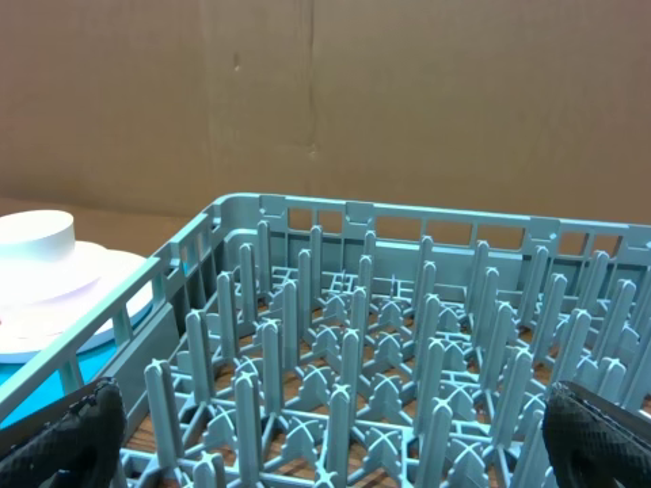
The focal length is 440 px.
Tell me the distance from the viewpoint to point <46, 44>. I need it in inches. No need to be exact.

24

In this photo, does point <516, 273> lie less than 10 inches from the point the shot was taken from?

no

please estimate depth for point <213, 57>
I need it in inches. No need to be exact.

23

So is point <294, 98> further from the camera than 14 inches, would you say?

yes

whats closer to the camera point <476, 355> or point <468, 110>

point <476, 355>

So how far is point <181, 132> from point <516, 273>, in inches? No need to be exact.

19

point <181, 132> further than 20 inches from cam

yes

